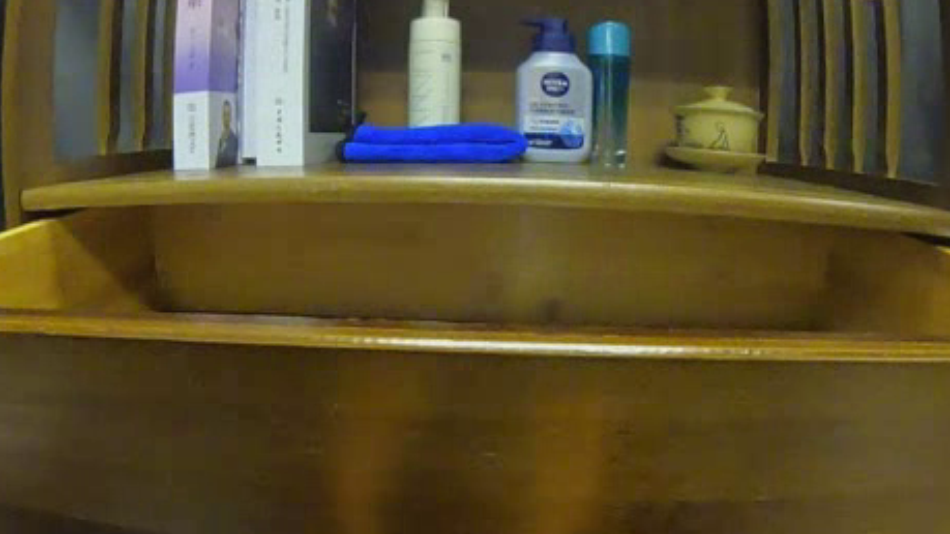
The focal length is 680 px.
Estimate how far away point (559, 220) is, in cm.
40.2
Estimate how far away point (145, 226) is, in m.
0.423
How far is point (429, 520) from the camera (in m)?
0.138
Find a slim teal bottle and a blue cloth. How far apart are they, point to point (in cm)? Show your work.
Slim teal bottle: pixel (607, 44), depth ≈ 48.9 cm
Blue cloth: pixel (441, 141), depth ≈ 47.5 cm
Offset across the image ≈ 17.2 cm
Depth offset = 48.9 - 47.5 = 1.4 cm
Total distance = sqrt(offset across the image^2 + depth offset^2) = sqrt(17.2^2 + 1.4^2) = 17.3 cm
